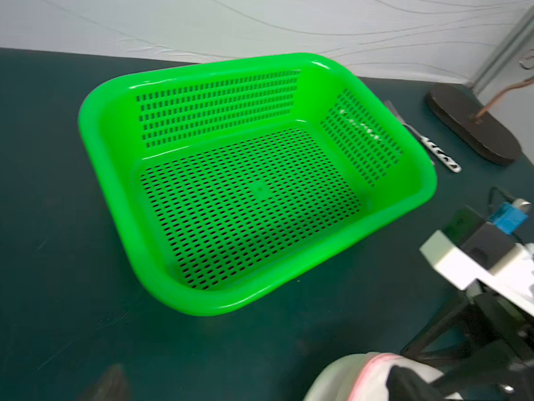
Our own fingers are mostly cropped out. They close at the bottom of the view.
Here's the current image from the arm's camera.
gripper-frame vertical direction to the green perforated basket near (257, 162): down
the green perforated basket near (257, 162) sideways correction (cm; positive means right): -0.3
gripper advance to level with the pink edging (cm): 11.7
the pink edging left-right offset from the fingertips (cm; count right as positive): +10.1
